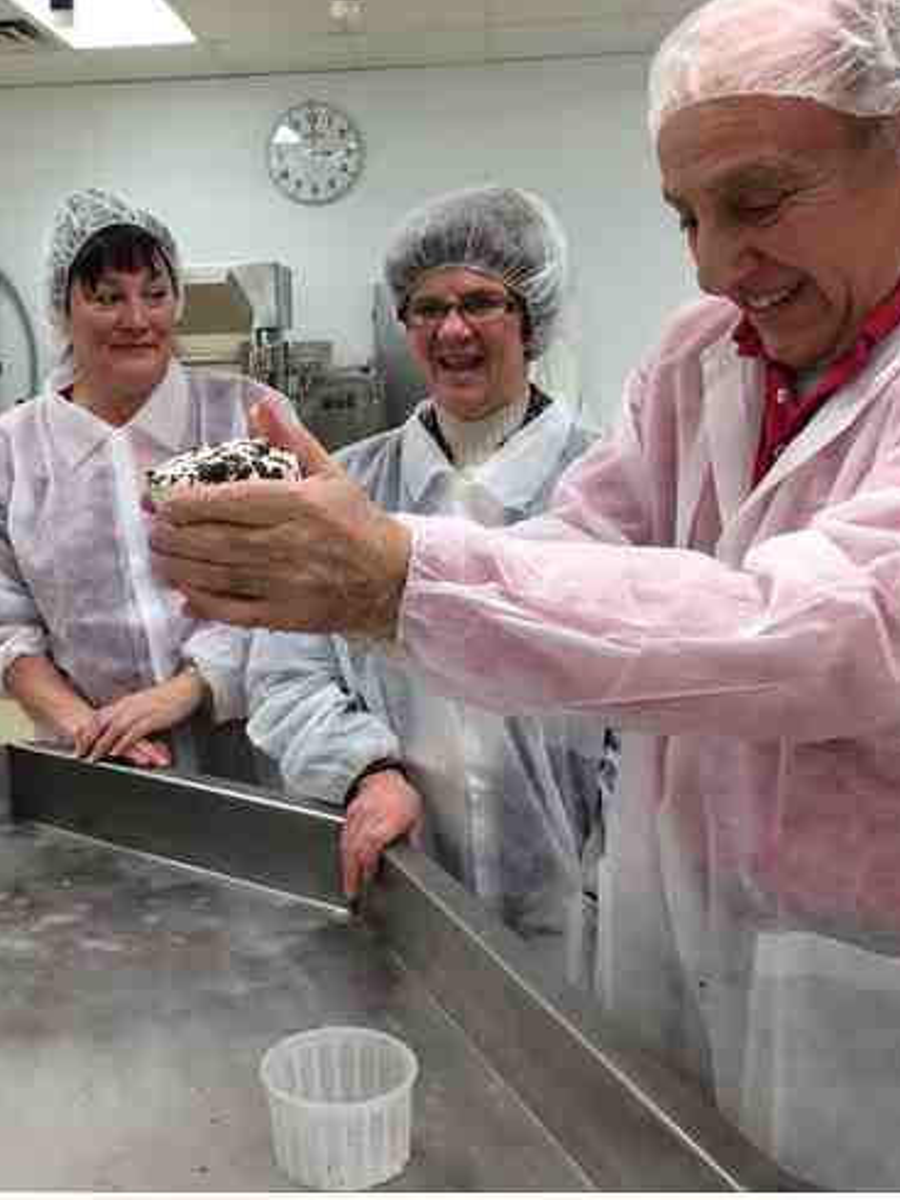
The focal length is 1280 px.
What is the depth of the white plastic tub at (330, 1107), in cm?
97.3
